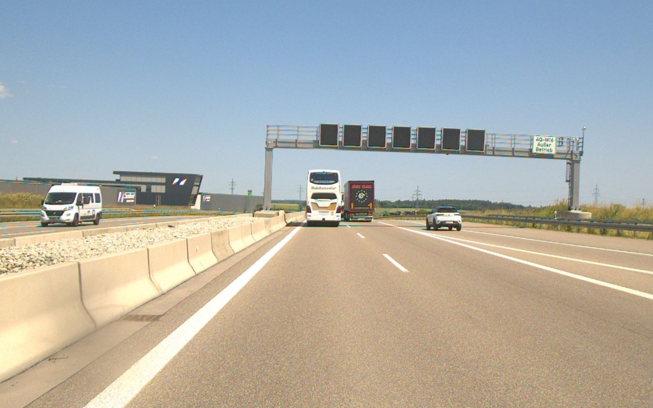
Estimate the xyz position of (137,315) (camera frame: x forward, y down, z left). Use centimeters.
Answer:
(984, 145, 258)

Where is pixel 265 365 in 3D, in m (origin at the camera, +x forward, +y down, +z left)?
(6.88, 1.47, 0.58)

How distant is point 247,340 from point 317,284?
5787 mm

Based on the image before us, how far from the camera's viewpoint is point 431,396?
5769mm

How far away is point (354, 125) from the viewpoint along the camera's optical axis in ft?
177

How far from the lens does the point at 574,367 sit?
22.2ft

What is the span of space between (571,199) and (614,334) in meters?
48.4

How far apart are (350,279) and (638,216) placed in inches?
1373

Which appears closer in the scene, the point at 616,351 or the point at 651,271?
the point at 616,351

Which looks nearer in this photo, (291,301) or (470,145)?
(291,301)

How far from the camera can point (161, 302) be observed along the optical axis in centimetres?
1135

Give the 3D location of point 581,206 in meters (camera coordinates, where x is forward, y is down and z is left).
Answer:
(56.19, 0.20, -20.13)

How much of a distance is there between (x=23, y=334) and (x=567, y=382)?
5051 mm

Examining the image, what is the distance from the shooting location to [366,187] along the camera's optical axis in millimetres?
70667

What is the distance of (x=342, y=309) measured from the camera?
1047 centimetres

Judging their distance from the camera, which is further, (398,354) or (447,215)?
(447,215)

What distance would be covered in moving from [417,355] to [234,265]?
36.4ft

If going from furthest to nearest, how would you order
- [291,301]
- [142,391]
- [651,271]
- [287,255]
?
[287,255], [651,271], [291,301], [142,391]

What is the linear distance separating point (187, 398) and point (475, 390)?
2.37m

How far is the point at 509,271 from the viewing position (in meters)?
16.7

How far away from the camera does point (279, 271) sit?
16575 mm

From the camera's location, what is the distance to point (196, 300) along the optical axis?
11342 millimetres

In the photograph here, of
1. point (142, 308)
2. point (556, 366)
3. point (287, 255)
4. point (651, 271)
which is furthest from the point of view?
point (287, 255)
